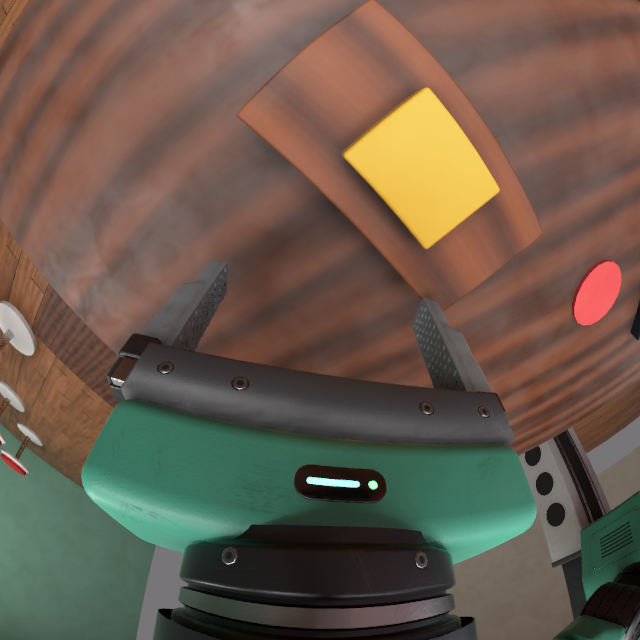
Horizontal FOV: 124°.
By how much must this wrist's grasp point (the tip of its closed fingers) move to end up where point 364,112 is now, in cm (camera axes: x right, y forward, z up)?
(1.8, -5.4, 8.0)

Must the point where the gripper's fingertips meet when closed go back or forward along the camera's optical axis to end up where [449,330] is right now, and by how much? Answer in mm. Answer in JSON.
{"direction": "back", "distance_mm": 27}

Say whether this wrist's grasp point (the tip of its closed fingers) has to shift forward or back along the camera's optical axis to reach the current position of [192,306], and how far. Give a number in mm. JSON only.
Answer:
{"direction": "back", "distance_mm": 49}

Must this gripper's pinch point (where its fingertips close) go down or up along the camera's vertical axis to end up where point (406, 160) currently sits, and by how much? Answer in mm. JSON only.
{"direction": "up", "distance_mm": 53}

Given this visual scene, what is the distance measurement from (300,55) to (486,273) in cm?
15.3

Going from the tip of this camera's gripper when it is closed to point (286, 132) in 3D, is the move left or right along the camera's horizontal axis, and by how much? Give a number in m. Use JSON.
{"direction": "left", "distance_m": 0.018}

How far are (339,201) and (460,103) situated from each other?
0.264 ft

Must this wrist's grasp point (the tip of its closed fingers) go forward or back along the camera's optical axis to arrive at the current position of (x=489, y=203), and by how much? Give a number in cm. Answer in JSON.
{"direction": "back", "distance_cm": 3.3}

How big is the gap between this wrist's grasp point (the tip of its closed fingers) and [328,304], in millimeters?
42

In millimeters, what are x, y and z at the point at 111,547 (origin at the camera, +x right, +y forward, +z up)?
(-3440, 2952, -3754)

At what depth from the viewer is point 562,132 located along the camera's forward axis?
121 mm

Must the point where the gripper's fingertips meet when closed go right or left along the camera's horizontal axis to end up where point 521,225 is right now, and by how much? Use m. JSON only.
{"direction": "right", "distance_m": 0.113}

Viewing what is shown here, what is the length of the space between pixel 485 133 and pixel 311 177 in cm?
9.2

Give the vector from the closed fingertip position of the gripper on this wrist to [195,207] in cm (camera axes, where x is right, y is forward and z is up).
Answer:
(-8.1, 0.1, 5.6)

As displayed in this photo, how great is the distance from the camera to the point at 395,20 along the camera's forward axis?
81 millimetres

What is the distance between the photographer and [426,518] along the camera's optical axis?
0.158ft

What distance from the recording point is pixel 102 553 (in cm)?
274.8

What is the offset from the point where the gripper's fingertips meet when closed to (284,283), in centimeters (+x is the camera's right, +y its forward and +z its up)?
(-2.7, 3.3, 1.0)

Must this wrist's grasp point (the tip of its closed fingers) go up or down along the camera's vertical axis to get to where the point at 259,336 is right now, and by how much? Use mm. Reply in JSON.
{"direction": "down", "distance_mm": 27}

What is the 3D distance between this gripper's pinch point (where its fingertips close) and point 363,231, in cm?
4.1
